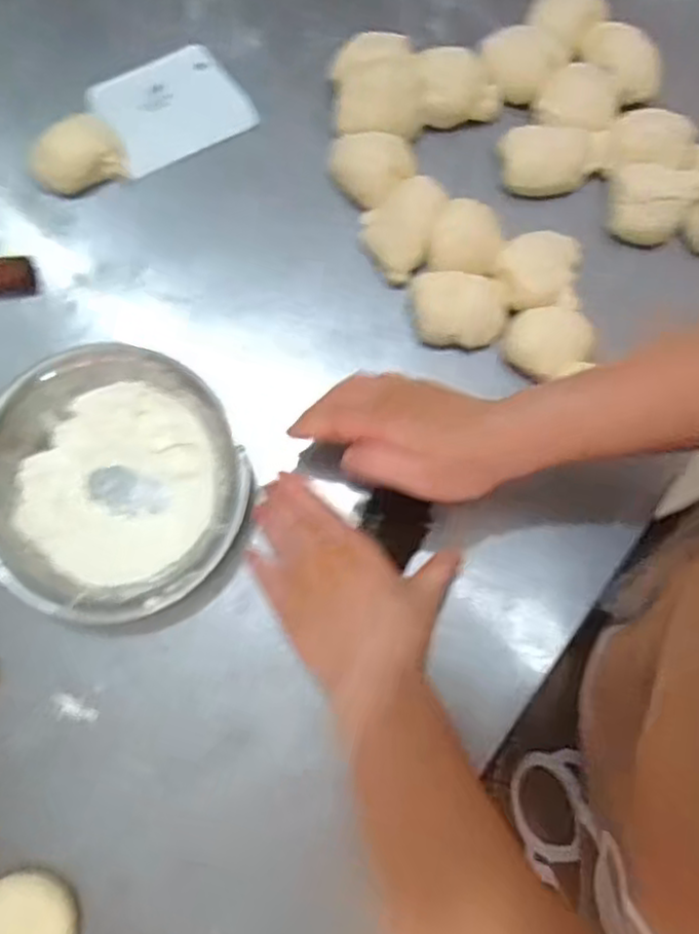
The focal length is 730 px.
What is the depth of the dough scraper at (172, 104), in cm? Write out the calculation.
Edges: (116, 136), (237, 82)
Physical size: about 11.3 cm
Apparent size = sqrt((237 - 116)^2 + (136 - 82)^2) = 133 px
Depth = focal length * physical size / apparent size = 730 * 11.3 / 133 = 62.0 cm
